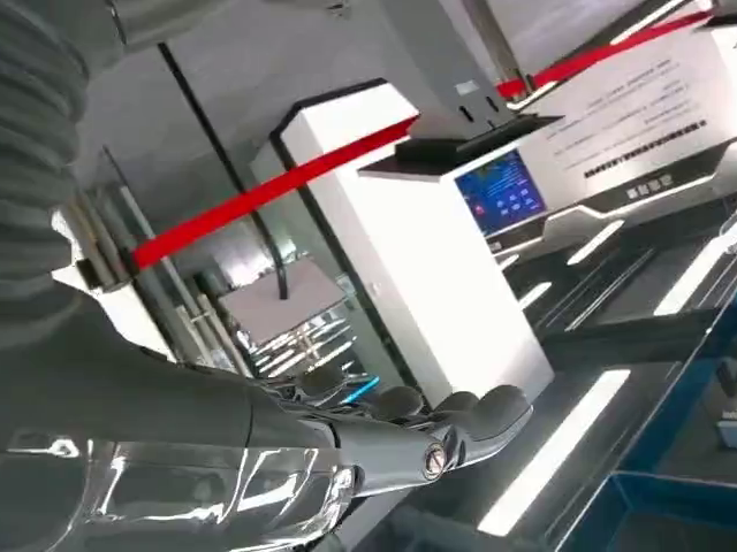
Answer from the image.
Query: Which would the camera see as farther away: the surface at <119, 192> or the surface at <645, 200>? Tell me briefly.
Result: Farther: the surface at <645, 200>
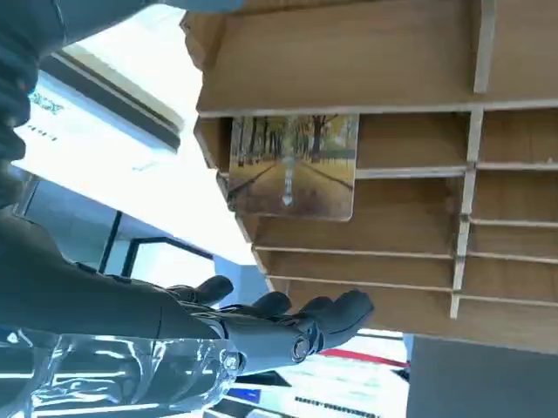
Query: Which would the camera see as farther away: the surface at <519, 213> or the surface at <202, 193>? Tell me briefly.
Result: Farther: the surface at <202, 193>
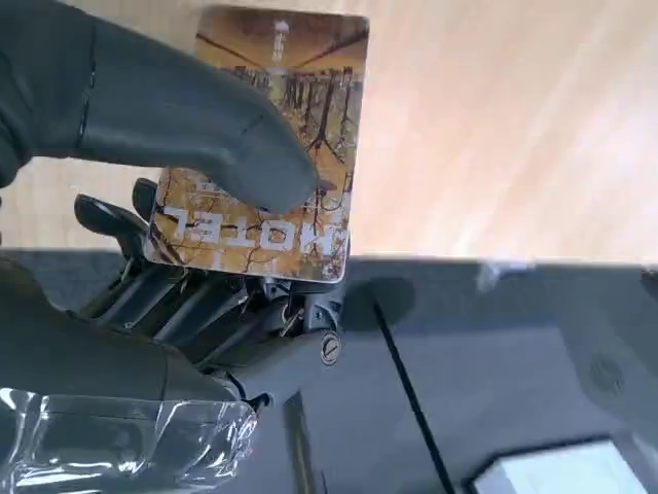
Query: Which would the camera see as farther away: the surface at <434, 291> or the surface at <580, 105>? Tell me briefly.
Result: Farther: the surface at <434, 291>
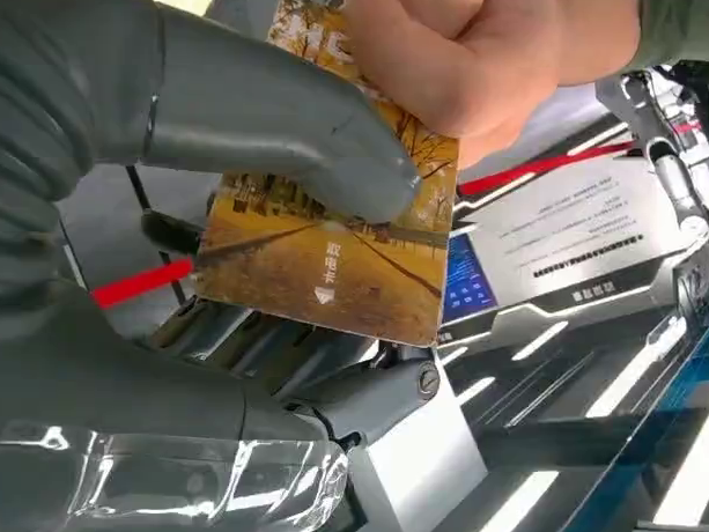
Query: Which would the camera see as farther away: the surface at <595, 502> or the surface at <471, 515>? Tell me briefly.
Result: Farther: the surface at <471, 515>
